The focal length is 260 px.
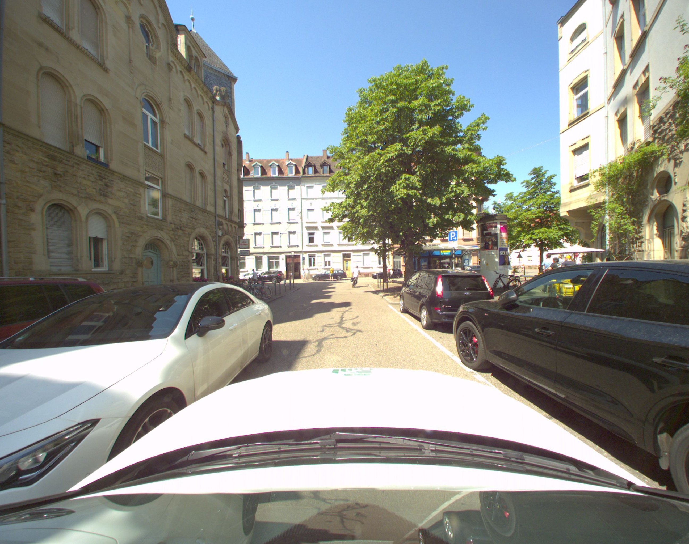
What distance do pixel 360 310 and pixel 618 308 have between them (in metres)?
8.17

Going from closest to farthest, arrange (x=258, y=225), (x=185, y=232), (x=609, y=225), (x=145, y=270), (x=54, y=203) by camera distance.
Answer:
1. (x=54, y=203)
2. (x=609, y=225)
3. (x=145, y=270)
4. (x=185, y=232)
5. (x=258, y=225)

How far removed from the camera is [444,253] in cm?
2069

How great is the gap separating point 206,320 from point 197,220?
14935 mm

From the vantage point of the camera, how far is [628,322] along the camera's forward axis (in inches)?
78.4

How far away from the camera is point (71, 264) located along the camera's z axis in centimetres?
833

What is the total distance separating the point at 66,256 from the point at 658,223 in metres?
19.2

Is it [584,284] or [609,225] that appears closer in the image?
[584,284]

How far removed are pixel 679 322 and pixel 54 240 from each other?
12.8 meters

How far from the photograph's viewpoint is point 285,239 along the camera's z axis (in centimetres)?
3954

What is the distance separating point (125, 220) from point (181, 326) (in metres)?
11.0

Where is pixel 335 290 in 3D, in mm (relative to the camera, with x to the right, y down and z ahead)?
(-1006, 1491, 19232)

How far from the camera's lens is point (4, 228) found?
6.53 m

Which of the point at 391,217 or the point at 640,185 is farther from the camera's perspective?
the point at 391,217

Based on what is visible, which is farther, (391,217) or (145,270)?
(391,217)

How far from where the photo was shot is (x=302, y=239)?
3957 centimetres

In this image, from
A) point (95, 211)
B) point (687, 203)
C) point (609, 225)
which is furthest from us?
point (609, 225)

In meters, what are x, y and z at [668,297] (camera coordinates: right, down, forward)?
(2.34, 0.20, 1.89)

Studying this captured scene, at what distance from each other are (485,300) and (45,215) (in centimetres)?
1162

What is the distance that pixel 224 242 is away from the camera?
18.6 meters

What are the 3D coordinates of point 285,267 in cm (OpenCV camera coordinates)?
(-983, -39, 3955)

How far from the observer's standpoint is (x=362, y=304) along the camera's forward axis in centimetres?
1158

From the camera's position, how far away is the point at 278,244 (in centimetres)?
3974
